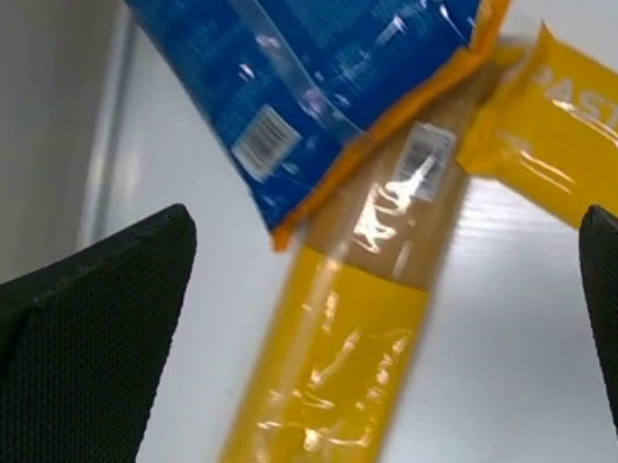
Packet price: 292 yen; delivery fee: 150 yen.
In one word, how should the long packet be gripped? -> Gently
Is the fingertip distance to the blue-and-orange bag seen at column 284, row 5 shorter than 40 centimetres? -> yes
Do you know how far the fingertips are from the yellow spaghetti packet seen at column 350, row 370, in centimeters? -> 22.5
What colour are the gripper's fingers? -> Black
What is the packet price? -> 292 yen
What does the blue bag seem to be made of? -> Shiny plastic film
